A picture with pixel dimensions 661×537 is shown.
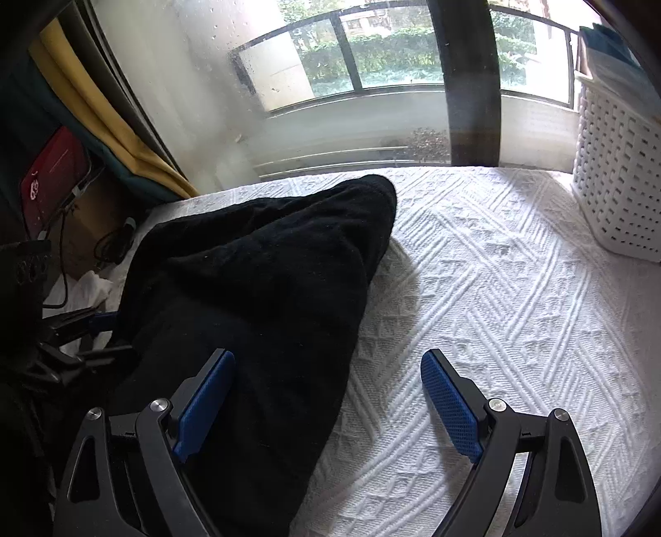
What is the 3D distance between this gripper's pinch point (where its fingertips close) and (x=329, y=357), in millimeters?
18

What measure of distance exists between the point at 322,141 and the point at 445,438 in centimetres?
35.1

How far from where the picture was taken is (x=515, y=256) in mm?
138

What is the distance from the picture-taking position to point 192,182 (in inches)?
14.68

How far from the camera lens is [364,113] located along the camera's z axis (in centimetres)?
26.7

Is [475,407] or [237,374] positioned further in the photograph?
[237,374]

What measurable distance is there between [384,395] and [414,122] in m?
0.31

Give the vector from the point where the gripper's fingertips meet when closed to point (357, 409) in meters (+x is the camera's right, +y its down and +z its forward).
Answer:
(0.013, 0.026, -0.015)

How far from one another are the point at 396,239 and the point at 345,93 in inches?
8.45

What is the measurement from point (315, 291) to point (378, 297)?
0.05 meters

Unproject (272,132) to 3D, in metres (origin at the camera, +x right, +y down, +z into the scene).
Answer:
(-0.078, -0.212, 0.306)

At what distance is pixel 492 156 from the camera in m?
0.25

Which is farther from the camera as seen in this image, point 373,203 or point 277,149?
point 277,149

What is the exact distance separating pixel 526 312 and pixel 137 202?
21.17 inches

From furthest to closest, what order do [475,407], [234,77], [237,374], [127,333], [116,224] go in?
1. [116,224]
2. [234,77]
3. [127,333]
4. [237,374]
5. [475,407]

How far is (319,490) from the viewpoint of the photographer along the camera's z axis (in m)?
0.09

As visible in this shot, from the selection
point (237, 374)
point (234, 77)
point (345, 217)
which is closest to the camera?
point (237, 374)

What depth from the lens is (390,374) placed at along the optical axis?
0.12 m

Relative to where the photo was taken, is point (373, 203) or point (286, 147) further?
point (286, 147)

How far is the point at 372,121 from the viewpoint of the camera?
0.28 m

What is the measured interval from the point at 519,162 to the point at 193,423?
1.299ft

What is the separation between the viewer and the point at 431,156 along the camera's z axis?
295 millimetres

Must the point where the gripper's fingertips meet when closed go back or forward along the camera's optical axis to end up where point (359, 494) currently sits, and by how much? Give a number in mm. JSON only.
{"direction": "back", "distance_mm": 40}

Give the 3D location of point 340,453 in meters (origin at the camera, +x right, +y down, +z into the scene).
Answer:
(0.006, 0.082, 0.103)

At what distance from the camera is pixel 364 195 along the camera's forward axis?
140mm

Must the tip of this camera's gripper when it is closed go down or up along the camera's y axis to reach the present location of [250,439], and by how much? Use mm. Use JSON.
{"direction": "down", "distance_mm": 33}

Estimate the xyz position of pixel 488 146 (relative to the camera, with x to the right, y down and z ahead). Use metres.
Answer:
(0.202, -0.173, 0.239)
